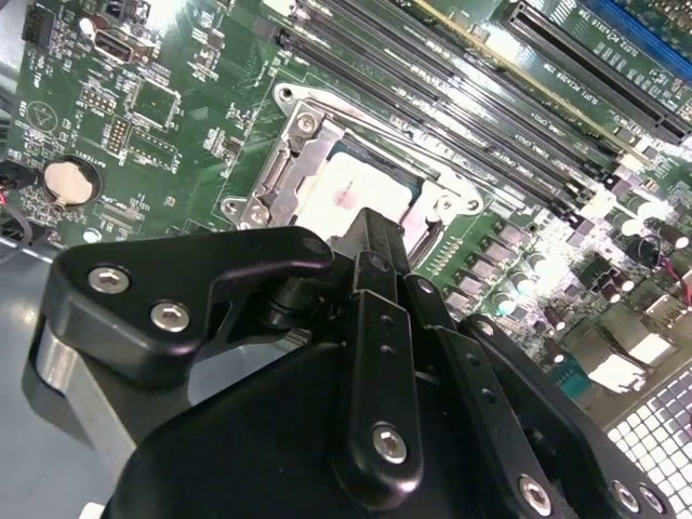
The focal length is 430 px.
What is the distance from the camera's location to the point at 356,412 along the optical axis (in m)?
0.067

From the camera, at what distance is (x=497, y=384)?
0.091 meters

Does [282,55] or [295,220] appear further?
[295,220]

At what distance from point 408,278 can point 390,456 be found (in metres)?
0.073

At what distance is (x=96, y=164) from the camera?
0.190m

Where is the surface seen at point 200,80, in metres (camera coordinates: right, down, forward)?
(-0.058, -0.071, 0.173)

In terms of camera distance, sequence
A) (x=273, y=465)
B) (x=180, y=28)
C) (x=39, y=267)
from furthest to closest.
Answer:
1. (x=39, y=267)
2. (x=180, y=28)
3. (x=273, y=465)

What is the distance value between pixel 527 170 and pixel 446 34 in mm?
68

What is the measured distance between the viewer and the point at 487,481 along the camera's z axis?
0.225 feet

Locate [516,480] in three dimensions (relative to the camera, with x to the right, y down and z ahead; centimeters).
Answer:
(2.7, 3.6, 6.7)

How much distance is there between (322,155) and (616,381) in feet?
0.588

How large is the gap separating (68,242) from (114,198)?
0.122 ft

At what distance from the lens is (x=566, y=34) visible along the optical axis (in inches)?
6.29

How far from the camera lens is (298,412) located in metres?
0.071

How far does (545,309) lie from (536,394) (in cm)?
13.6

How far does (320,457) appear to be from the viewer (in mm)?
65

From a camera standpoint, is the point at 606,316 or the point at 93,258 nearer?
the point at 93,258

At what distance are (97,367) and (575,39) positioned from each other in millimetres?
187

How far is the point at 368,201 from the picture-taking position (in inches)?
7.41

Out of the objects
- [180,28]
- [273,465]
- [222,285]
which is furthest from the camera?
[180,28]

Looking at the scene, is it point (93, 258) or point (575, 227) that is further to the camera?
point (575, 227)

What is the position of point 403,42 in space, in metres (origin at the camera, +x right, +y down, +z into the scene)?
(0.023, -0.082, 0.163)

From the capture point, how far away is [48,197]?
0.645 ft
